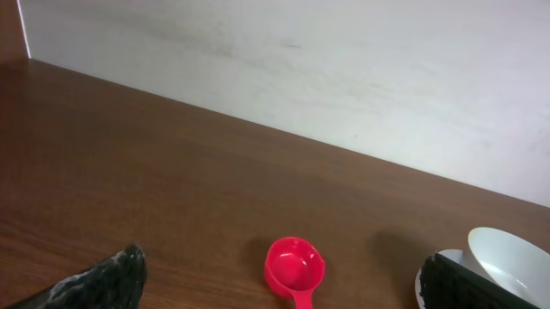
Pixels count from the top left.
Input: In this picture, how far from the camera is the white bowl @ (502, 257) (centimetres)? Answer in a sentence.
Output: From the lens, the white bowl @ (502, 257) is about 33.4 centimeters away.
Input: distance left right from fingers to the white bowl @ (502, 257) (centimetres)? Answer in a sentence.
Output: I need to move sideways to line up with the white bowl @ (502, 257), and the move is 24.6 centimeters right.
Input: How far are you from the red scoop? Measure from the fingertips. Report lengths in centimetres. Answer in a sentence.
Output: The straight-line distance between the gripper tips and the red scoop is 22.9 centimeters.
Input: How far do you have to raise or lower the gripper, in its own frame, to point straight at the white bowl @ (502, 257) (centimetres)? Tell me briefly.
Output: Shift 17.3 centimeters down.
